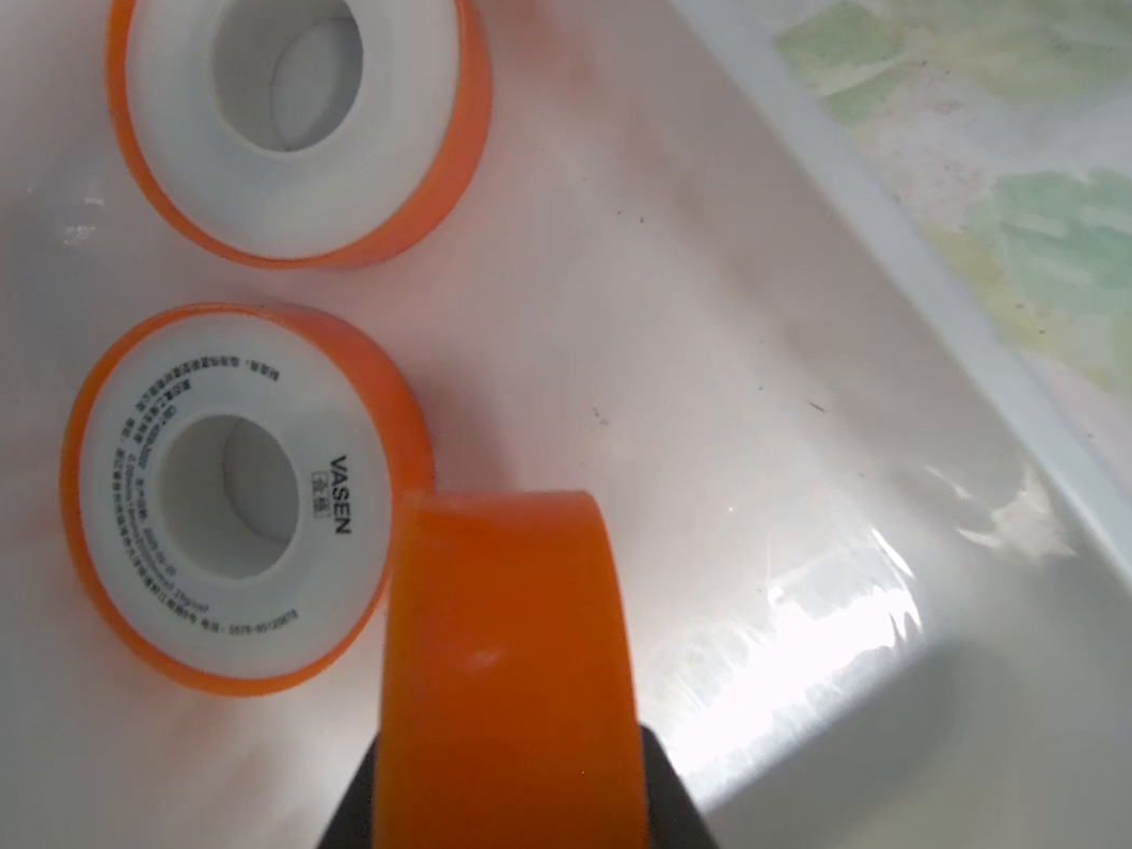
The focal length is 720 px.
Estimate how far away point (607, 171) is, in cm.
14.3
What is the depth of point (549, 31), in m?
0.14
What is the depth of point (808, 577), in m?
0.14
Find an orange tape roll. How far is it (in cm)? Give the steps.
Pixel: (507, 748)
Edge pixels: (382, 708), (633, 708)
Size in pixels = 633 - 382 = 251 px
Physical size ≈ 2.4 cm
Distance from the camera = focal length × physical size / size in pixels = 720 × 2.4 / 251 = 6.9 cm
